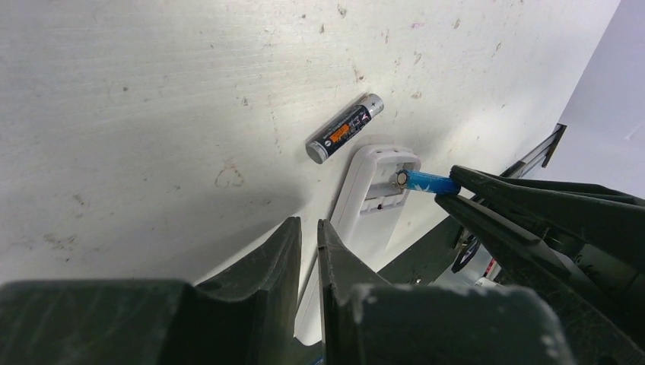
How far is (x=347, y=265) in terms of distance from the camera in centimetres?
9.0

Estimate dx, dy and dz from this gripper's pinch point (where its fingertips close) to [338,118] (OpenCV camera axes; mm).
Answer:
(13, -48, 0)

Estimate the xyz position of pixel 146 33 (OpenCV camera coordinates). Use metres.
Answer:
(-0.044, -0.038, 0.082)

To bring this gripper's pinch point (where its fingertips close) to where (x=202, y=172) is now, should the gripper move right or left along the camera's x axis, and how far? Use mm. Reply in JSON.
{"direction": "left", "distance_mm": 35}

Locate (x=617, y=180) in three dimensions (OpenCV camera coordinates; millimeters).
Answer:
(541, -11, 593)

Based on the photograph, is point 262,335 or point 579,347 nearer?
point 262,335

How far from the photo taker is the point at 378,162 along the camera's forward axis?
16.5 cm

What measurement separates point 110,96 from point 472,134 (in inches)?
11.02

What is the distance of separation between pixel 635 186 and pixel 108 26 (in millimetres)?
787

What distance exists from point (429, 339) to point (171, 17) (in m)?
0.093

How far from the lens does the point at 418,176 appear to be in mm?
178

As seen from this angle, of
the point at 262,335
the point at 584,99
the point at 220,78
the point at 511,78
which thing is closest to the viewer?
the point at 262,335

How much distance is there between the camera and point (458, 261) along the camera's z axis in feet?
1.563

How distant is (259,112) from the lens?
11.7 cm

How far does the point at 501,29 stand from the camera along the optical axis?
23.0 centimetres

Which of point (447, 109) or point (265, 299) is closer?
point (265, 299)

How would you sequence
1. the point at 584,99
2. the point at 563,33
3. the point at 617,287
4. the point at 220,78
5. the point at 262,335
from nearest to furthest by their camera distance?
the point at 262,335, the point at 220,78, the point at 617,287, the point at 563,33, the point at 584,99

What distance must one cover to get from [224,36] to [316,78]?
0.139 feet

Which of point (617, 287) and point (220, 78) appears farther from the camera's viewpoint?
point (617, 287)

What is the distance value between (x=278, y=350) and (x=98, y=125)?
0.241ft

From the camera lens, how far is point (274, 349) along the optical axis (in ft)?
0.252

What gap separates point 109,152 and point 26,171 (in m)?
0.018

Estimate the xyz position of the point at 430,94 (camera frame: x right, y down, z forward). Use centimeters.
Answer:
(6.8, -5.6, 20.1)

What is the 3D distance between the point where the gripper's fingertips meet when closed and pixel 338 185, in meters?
0.035

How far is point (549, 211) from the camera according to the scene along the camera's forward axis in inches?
5.49

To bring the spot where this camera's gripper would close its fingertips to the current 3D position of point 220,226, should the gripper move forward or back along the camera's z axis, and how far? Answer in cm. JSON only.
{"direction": "back", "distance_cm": 2.0}

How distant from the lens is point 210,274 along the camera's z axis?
0.453ft
